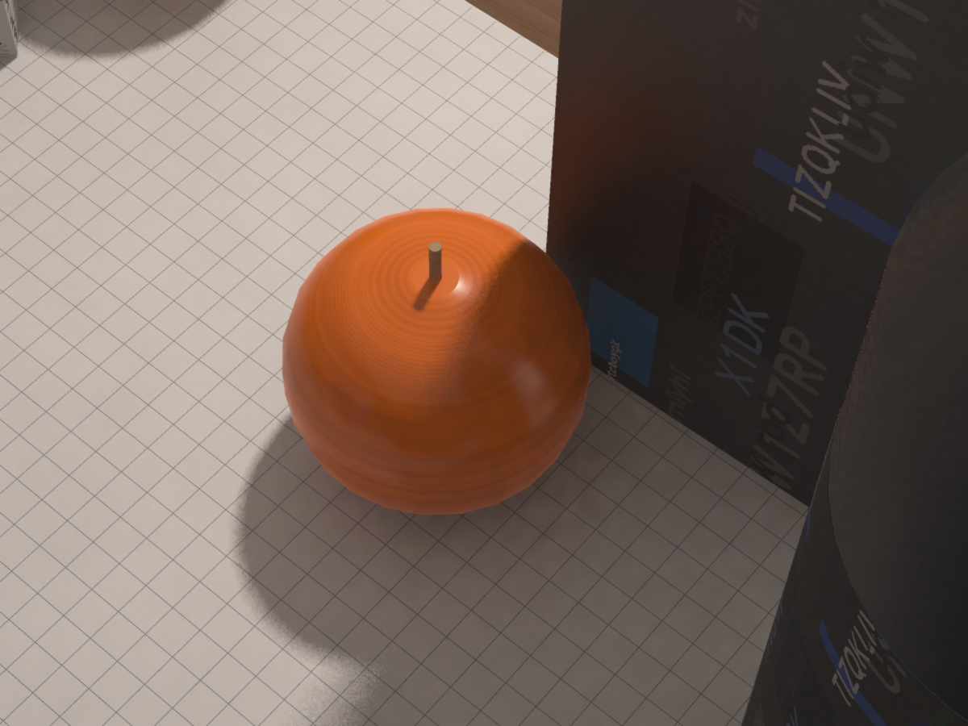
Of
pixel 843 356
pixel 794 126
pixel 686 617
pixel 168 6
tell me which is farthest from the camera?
pixel 168 6

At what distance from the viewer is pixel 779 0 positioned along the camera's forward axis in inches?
12.36

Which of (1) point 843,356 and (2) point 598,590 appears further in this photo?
(2) point 598,590

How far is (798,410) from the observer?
393 mm

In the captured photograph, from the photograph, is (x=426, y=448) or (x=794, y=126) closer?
(x=794, y=126)

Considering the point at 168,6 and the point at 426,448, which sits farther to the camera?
the point at 168,6

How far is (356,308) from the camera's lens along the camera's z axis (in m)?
0.376

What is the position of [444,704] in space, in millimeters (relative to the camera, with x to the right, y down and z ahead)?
(-8, 70, 390)

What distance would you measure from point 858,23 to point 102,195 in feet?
0.720

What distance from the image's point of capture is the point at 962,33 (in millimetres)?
292

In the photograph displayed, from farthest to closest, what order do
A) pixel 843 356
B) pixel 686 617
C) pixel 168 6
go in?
1. pixel 168 6
2. pixel 686 617
3. pixel 843 356

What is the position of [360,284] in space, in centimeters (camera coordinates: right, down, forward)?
(-2.5, -1.6, 37.9)

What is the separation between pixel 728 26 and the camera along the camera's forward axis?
12.86 inches

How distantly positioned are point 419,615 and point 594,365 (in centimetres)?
7.4

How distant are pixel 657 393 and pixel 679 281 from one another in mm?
43

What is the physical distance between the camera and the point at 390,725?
0.388 metres

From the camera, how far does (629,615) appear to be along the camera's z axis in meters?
0.402

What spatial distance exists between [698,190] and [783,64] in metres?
0.045

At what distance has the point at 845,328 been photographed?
1.192ft

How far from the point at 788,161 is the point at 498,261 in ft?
0.221

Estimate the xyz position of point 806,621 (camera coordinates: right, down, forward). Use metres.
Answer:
(0.044, 0.035, 0.262)

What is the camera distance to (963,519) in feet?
0.670
